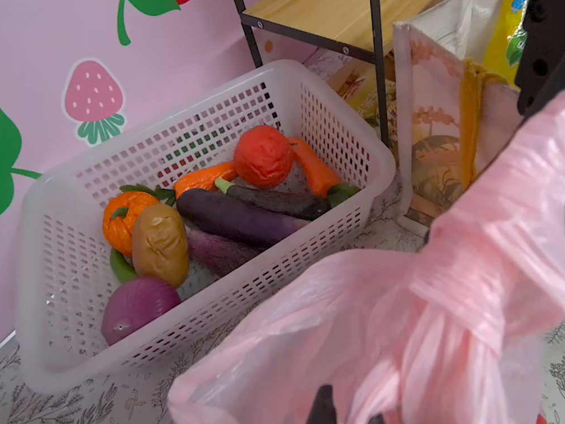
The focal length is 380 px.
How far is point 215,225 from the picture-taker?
0.448 metres

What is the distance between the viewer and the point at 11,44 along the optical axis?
0.420m

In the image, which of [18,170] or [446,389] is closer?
[446,389]

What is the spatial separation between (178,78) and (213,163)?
0.125m

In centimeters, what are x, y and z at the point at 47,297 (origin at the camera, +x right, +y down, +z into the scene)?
(-20.9, 7.1, 39.4)

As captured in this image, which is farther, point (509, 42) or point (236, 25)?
point (236, 25)

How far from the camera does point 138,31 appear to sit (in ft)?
1.623

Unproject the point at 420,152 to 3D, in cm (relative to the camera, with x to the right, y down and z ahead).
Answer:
(13.3, -5.3, 34.4)

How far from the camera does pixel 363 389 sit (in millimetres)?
79

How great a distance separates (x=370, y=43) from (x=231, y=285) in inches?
9.52

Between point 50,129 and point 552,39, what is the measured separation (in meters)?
0.503

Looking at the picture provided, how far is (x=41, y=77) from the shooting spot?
44.9 centimetres

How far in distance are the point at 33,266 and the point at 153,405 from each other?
16.8cm

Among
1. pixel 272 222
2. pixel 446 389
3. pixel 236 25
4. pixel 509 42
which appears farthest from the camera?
pixel 236 25

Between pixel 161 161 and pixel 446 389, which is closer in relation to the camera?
pixel 446 389

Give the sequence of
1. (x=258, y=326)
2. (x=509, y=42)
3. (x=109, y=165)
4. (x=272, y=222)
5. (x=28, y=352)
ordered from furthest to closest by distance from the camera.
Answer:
1. (x=109, y=165)
2. (x=272, y=222)
3. (x=28, y=352)
4. (x=509, y=42)
5. (x=258, y=326)

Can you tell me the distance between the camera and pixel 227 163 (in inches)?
20.81

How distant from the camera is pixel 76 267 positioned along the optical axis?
454 millimetres

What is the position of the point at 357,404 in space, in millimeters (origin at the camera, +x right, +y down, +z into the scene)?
(16, 37, 79)

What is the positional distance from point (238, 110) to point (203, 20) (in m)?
0.139

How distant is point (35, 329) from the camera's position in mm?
360

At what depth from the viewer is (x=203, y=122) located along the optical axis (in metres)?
0.511

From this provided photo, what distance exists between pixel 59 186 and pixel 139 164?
0.279 ft
